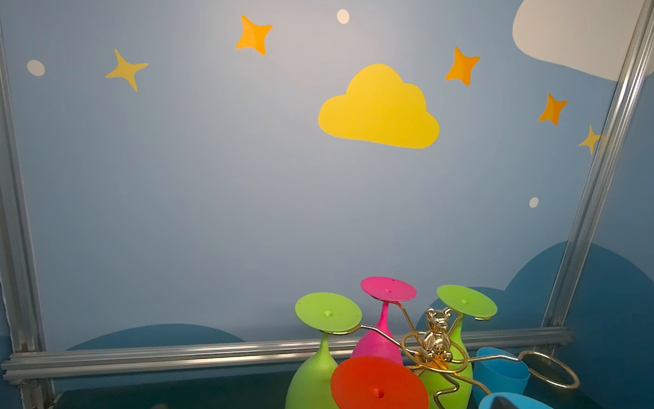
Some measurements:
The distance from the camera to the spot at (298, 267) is 64.7 cm.
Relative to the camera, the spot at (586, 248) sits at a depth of 79.1 cm.
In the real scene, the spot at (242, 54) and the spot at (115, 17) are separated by 18.5 cm, point to point.
